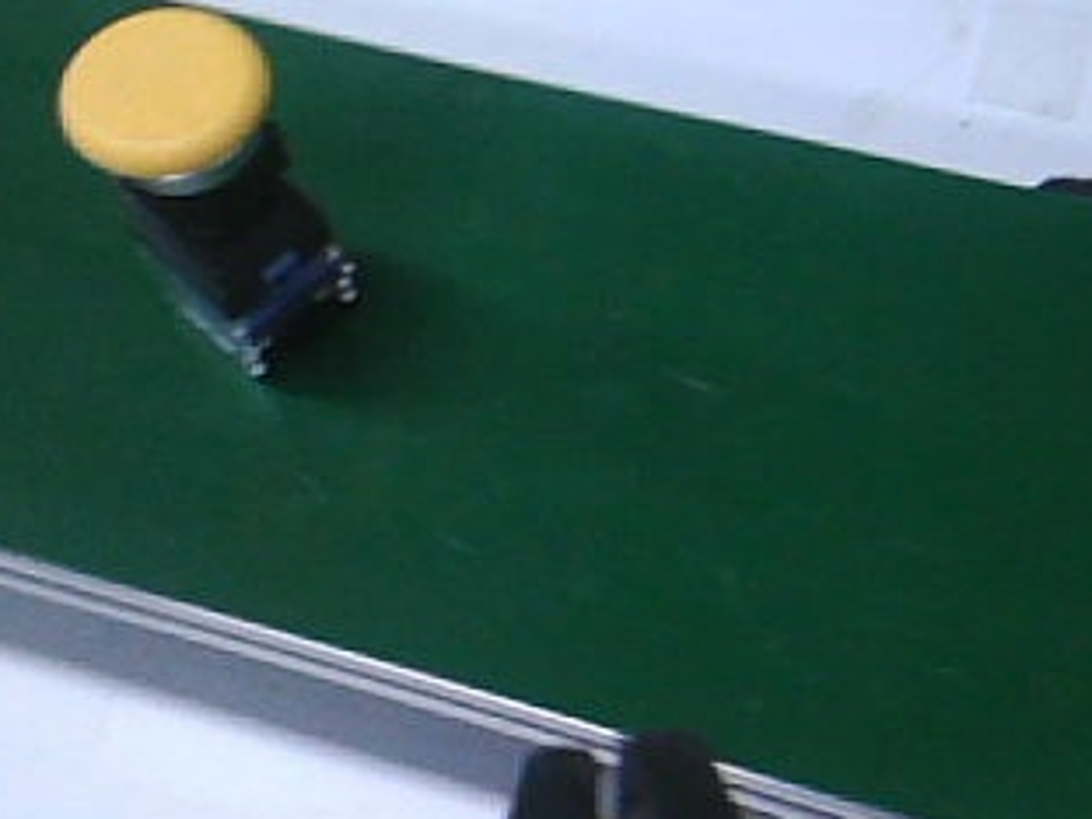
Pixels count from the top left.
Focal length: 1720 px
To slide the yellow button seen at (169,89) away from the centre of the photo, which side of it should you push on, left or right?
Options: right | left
right
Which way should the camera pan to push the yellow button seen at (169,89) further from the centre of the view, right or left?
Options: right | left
right
